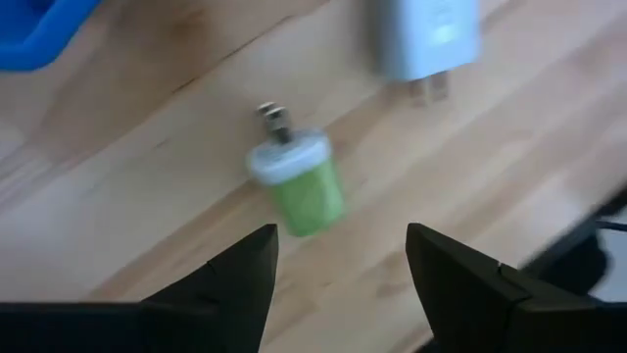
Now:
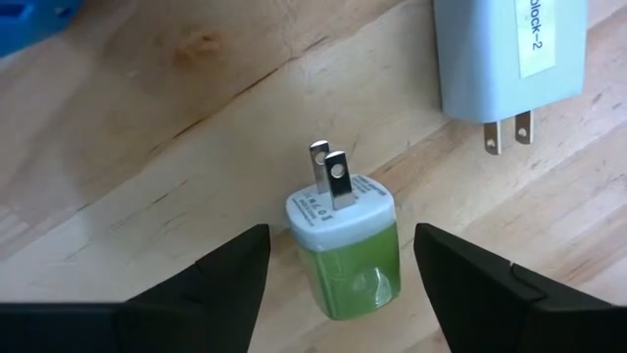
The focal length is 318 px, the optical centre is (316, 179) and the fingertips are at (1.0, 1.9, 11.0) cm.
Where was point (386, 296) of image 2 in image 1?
[330, 215]
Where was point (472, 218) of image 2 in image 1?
[409, 164]
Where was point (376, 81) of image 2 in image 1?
[329, 51]
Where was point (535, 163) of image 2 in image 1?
[454, 118]
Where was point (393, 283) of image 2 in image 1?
[334, 205]
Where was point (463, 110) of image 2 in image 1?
[393, 71]
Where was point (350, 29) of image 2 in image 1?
[309, 10]
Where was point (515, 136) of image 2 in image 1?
[437, 94]
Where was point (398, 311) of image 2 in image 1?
[347, 232]
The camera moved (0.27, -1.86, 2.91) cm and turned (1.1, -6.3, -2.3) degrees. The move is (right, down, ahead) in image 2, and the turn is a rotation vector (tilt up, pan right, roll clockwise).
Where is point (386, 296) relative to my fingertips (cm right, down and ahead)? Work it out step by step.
In image 1: (330, 215)
Lens distortion: small
Corrected for the turn = (330, 215) rotated by (-1.1, 6.3, 2.3) degrees = (364, 223)
Shift in y = 223 - 296 = -73 px
Pixels from centre = 223 - 179 = 44 px
Depth = (focal length · move down - pixels from centre · move ahead) / shift = (318 · (-1.86) - 44 · 2.91) / (-73) = (-591.48 - 128.04) / (-73) = -719.52 / (-73) = 9.9 cm
Right of the camera = (x - centre x) · depth / focal length = (386 - 316) · 9.9 / 318 = 2.2 cm
Down from the camera = (y - centre y) · depth / focal length = (296 - 179) · 9.9 / 318 = 3.6 cm
Offset = (right, down, depth) - fingertips = (2.2, 3.6, 9.9) - (1.0, 1.9, 11.0) = (1.2, 1.7, -1.1) cm
Is that point where the fingertips would close? maybe
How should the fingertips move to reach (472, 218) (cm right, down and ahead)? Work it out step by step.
In image 1: (409, 164)
Lens distortion: small
Corrected for the turn = (409, 164) rotated by (-1.1, 6.3, 2.3) degrees = (449, 174)
Shift in y = 174 - 218 = -44 px
Pixels from centre = 174 - 179 = -5 px
Depth = (focal length · move down - pixels from centre · move ahead) / shift = (318 · (-1.86) - (-5) · 2.91) / (-44) = (-591.48 - (-14.55)) / (-44) = -576.93 / (-44) = 13.1 cm
Right of the camera = (x - centre x) · depth / focal length = (472 - 316) · 13.1 / 318 = 6.4 cm
Down from the camera = (y - centre y) · depth / focal length = (218 - 179) · 13.1 / 318 = 1.6 cm
Offset = (right, down, depth) - fingertips = (6.4, 1.6, 13.1) - (1.0, 1.9, 11.0) = (5.4, -0.3, 2.1) cm
Is that point where the fingertips would close? no
